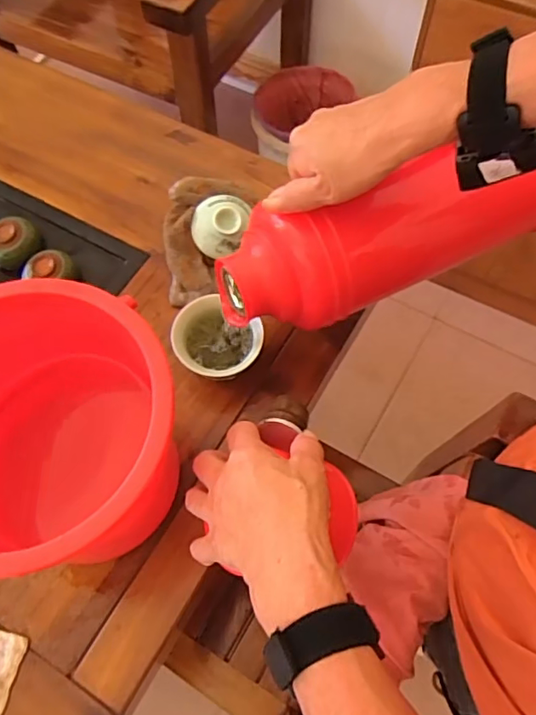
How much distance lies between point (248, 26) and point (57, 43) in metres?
0.46

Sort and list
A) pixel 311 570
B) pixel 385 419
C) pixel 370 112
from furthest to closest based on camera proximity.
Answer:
1. pixel 385 419
2. pixel 370 112
3. pixel 311 570

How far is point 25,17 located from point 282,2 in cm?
63.4

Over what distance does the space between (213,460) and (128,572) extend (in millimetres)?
190

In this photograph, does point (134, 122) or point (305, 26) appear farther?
point (305, 26)

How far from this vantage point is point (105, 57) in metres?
1.23

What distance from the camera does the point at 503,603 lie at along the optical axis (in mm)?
323

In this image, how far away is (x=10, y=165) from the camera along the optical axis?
72.6 centimetres

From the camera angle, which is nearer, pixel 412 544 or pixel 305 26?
pixel 412 544

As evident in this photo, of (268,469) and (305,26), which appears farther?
(305,26)

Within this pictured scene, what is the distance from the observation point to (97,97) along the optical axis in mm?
778

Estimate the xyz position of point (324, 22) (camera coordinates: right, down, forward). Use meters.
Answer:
(0.153, -0.912, 1.527)

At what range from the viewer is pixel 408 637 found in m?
0.42

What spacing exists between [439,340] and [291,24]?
36.84 inches

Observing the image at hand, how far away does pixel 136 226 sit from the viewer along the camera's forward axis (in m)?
0.68

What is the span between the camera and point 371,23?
152.3 centimetres

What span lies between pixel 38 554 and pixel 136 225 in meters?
0.45

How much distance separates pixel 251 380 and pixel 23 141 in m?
0.47

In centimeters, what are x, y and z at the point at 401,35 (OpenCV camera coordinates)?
(36.4, -88.1, 154.0)

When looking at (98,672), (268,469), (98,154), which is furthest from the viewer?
(98,154)

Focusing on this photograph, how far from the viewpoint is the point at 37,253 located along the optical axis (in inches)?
25.46

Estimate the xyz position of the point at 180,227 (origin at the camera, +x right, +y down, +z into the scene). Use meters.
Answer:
(-0.099, -0.146, 0.619)

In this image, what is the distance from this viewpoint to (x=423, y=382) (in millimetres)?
1360
